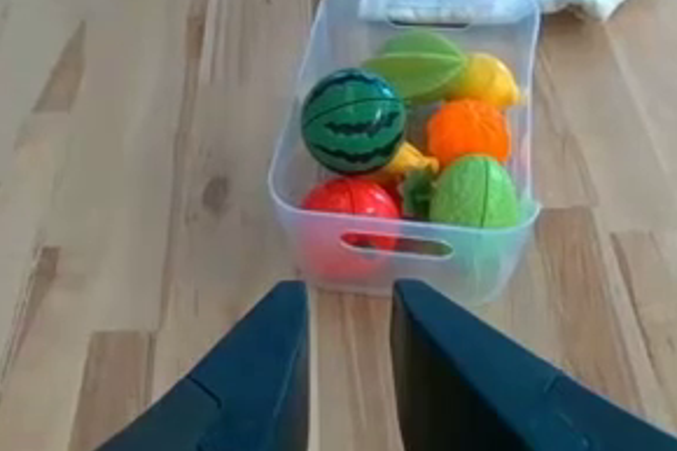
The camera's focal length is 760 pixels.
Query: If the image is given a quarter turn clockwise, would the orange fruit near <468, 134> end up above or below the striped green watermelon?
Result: Below
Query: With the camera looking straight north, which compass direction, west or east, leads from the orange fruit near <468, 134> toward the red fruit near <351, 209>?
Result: West
